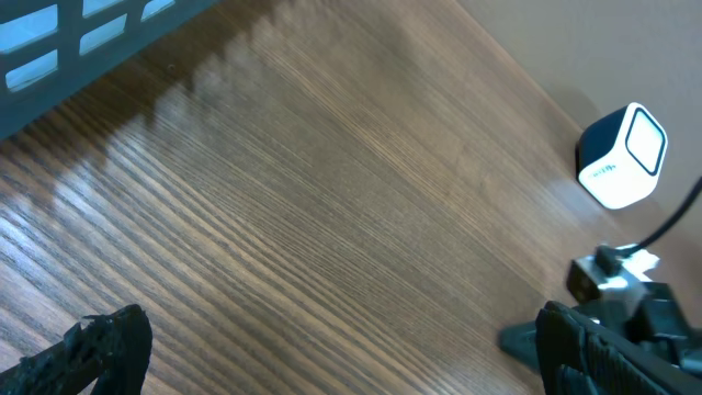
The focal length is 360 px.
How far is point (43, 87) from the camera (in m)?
0.15
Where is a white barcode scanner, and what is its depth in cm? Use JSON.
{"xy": [622, 144], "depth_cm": 45.9}
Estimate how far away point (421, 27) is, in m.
0.43
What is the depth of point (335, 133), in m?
0.28
